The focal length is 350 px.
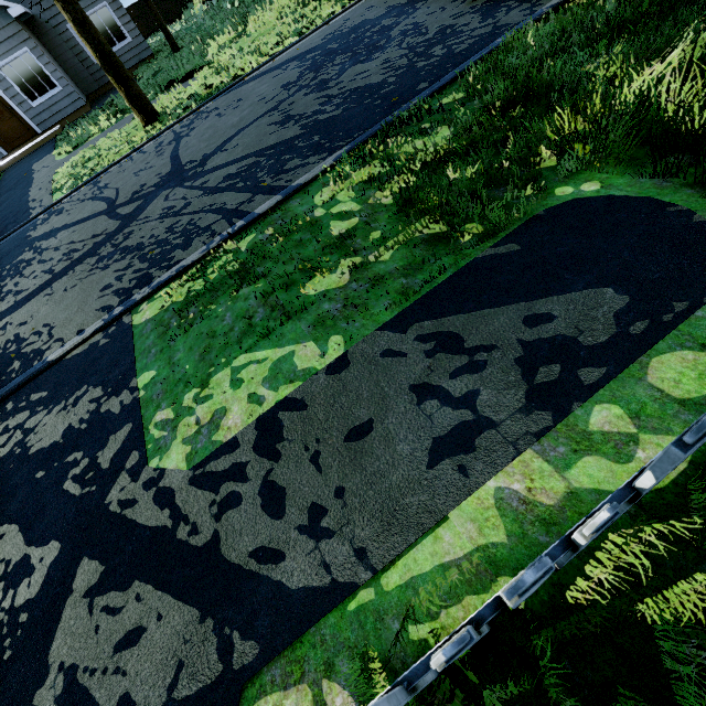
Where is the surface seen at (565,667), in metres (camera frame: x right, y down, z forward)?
(0.77, 1.14, 1.28)

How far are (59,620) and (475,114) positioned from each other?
17.7 ft

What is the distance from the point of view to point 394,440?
2023mm

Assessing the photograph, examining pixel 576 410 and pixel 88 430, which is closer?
pixel 576 410

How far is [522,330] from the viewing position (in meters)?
2.17

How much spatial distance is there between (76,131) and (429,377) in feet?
54.9

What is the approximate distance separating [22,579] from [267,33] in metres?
13.9

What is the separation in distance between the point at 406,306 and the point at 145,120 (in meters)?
11.0

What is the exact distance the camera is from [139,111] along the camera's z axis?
9.44 meters

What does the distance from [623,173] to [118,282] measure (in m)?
5.71

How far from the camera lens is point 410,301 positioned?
2.63 metres

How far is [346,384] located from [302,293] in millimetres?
1150

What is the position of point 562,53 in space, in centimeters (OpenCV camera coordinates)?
(231, -331, 390)

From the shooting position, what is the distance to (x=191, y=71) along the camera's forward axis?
1210 centimetres

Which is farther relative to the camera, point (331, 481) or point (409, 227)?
point (409, 227)

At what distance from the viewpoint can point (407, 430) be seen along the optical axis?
2033mm

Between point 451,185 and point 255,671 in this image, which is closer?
point 255,671

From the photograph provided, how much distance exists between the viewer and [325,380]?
8.03ft

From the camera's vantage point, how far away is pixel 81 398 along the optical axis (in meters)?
3.49

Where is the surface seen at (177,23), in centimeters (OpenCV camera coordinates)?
(-1211, -2266, 2430)

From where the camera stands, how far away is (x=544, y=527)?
1556 millimetres

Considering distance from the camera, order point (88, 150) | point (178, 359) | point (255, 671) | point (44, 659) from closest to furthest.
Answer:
point (255, 671) < point (44, 659) < point (178, 359) < point (88, 150)

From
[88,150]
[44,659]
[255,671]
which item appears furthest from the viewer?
[88,150]
